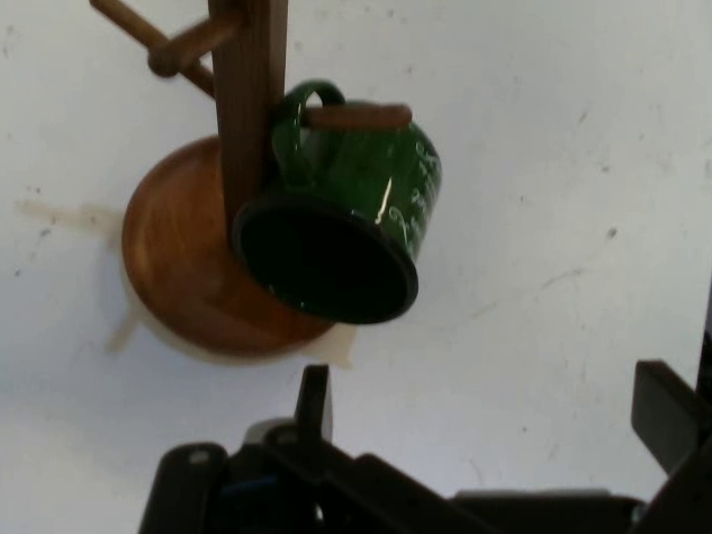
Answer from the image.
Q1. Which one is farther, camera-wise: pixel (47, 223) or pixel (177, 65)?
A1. pixel (47, 223)

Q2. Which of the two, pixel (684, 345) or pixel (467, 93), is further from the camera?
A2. pixel (467, 93)

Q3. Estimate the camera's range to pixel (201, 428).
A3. around 14.6 inches

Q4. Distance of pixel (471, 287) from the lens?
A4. around 16.8 inches

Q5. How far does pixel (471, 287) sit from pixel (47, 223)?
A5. around 10.3 inches

